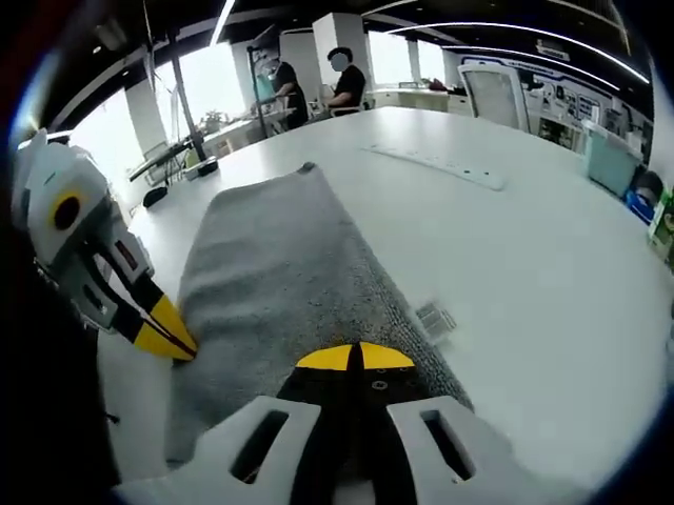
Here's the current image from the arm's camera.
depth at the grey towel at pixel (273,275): 17 centimetres.
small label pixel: (434,317)
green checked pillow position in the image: Not in the image.
